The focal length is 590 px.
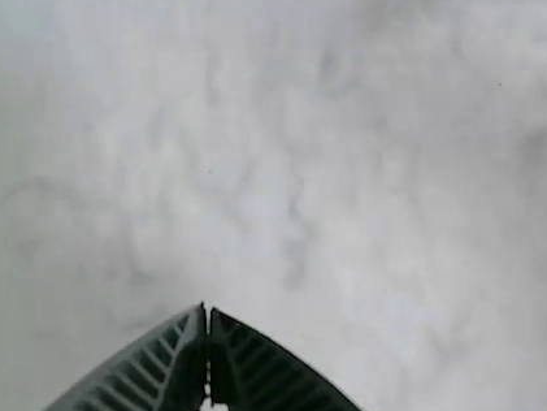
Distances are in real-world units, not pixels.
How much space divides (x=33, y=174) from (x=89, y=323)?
49 mm

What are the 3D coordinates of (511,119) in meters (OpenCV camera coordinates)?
(0.061, -0.022, 0.154)

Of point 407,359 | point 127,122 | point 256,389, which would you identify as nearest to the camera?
point 256,389

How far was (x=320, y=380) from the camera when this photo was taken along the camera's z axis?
0.104 meters

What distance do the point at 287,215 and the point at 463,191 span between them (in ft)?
0.150

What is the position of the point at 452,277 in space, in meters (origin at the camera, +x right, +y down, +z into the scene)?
(0.046, 0.018, 0.152)

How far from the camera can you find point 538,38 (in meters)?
0.155

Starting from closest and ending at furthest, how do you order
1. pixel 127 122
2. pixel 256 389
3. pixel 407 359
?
pixel 256 389
pixel 407 359
pixel 127 122

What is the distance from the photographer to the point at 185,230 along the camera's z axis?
0.545ft

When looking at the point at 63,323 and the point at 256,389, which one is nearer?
the point at 256,389

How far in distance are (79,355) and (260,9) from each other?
0.113 meters

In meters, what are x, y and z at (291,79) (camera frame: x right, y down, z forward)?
(0.005, -0.035, 0.166)

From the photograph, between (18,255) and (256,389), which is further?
(18,255)

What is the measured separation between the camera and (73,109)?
6.96 inches

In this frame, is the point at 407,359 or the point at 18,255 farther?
the point at 18,255

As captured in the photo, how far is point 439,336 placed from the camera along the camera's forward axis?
151mm

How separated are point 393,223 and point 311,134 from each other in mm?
33

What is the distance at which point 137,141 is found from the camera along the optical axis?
17.2 centimetres

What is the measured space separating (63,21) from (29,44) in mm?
13

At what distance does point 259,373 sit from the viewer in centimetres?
10.7

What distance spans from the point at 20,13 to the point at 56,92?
0.098ft

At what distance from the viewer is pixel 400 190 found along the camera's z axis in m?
0.157

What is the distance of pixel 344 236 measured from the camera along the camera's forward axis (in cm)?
15.8
